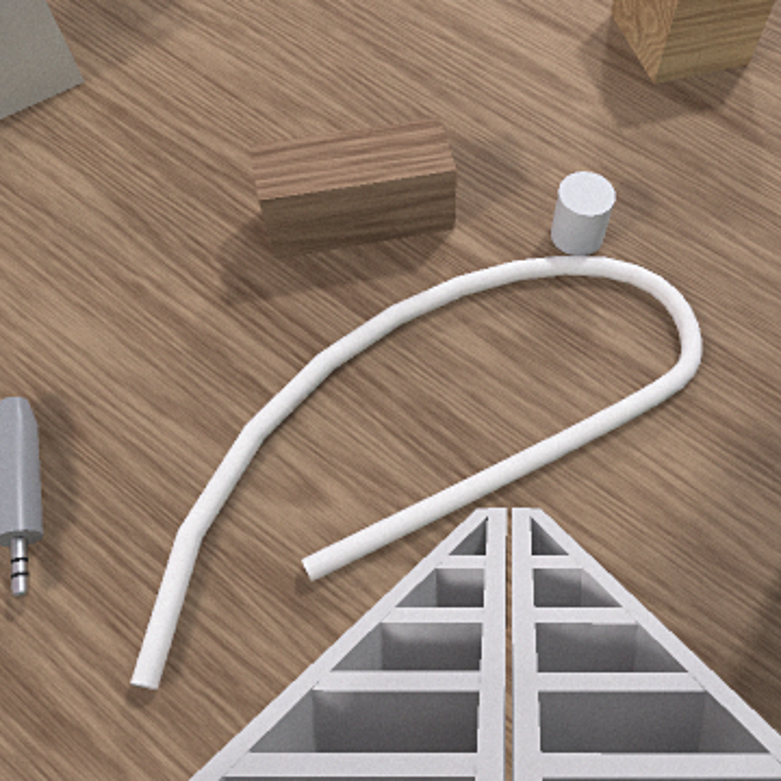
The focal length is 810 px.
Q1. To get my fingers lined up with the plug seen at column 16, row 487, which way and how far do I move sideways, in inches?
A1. 4.5 in left

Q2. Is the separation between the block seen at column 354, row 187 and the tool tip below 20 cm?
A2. yes

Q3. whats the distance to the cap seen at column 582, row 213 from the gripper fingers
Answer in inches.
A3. 5.0 in

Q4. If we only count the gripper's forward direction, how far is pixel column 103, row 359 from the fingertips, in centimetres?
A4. 9.4 cm

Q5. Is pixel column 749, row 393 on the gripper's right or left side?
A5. right

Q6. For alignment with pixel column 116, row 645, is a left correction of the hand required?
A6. yes

